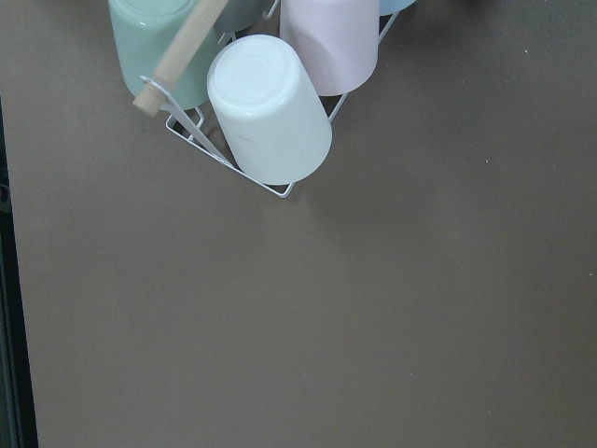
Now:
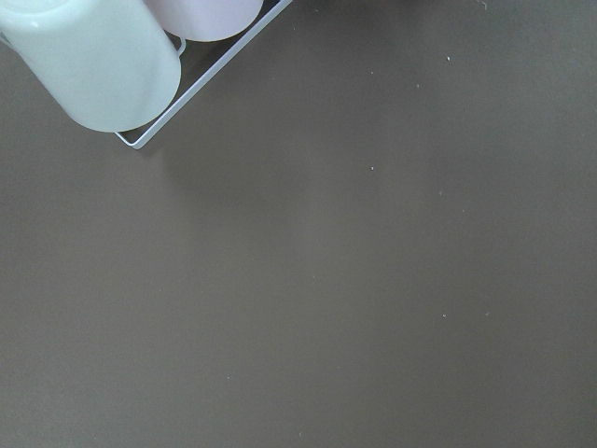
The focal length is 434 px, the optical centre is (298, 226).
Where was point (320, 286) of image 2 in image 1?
[469, 274]
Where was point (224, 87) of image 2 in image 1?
[342, 128]
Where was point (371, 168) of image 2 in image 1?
[486, 161]
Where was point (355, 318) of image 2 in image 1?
[509, 295]
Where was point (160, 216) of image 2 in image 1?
[317, 247]
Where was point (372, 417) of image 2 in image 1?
[550, 381]
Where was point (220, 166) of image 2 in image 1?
[356, 193]
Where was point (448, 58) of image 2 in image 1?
[525, 51]
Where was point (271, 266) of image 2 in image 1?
[422, 267]
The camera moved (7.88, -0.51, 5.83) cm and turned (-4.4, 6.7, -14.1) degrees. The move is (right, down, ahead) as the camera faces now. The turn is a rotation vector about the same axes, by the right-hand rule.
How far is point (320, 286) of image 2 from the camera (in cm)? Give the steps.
Same point in image 1: (469, 274)
Lens distortion: small
With the camera's turn undone = (469, 274) rotated by (4.4, -6.7, 14.1) degrees = (400, 272)
Parallax in x = 400 − 320 = 80 px
Pixels from centre = 400 − 298 = 102 px
Depth = (focal length × move right − pixels from centre × move ahead) / parallax = (434 × 7.88 − 102 × 5.83) / 80 = (3419.92 − 594.66) / 80 = 2825.26 / 80 = 35.3 cm
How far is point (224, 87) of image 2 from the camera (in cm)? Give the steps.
Same point in image 1: (342, 128)
Lens distortion: small
With the camera's turn undone = (342, 128) rotated by (4.4, -6.7, 14.1) degrees = (319, 101)
Parallax in x = 319 − 224 = 95 px
Pixels from centre = 319 − 298 = 21 px
Depth = (focal length × move right − pixels from centre × move ahead) / parallax = (434 × 7.88 − 21 × 5.83) / 95 = (3419.92 − 122.43) / 95 = 3297.49 / 95 = 34.7 cm
